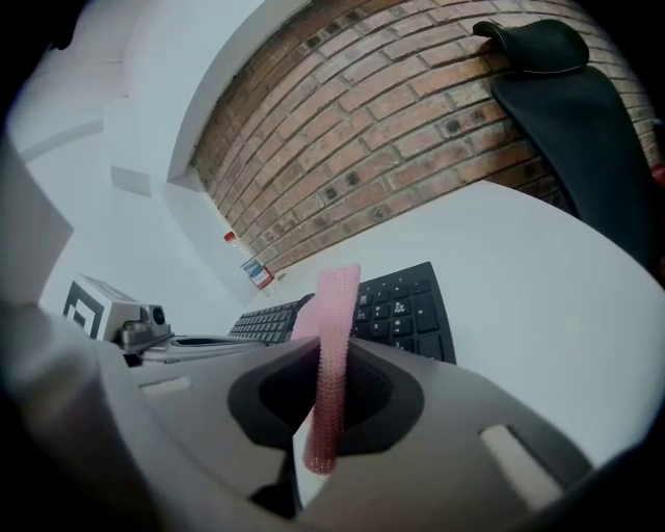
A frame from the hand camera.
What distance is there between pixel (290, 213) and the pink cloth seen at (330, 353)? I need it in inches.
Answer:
20.4
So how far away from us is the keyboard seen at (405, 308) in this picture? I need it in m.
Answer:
0.122
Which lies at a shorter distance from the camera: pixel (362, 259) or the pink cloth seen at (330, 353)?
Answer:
pink cloth seen at (330, 353)
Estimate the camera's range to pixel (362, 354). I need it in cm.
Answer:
7.3
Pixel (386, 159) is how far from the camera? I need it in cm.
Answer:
34.7
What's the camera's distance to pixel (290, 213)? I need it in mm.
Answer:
525
